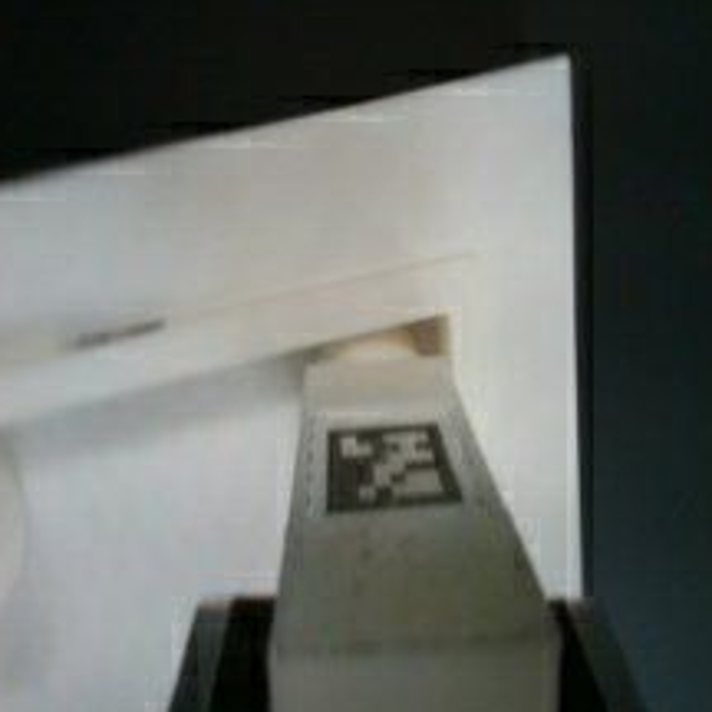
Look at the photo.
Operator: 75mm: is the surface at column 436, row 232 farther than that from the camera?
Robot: Yep.
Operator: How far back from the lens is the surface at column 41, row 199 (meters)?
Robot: 0.112m.
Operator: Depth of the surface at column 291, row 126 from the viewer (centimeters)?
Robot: 10.8cm.
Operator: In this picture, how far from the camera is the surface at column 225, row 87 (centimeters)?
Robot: 13.3cm.
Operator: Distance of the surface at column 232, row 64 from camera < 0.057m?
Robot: Nope.
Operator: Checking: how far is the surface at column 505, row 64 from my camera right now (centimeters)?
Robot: 13.1cm.
